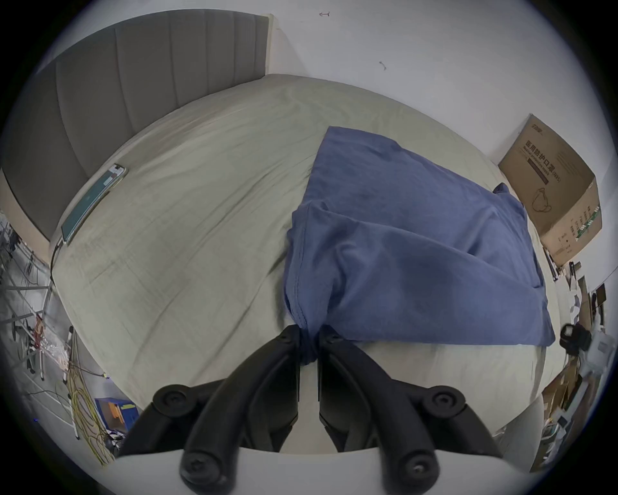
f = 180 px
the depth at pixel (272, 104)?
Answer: 340 mm
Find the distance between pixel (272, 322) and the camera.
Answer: 122 mm
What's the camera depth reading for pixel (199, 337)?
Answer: 107 mm
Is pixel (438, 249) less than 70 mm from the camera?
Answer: no
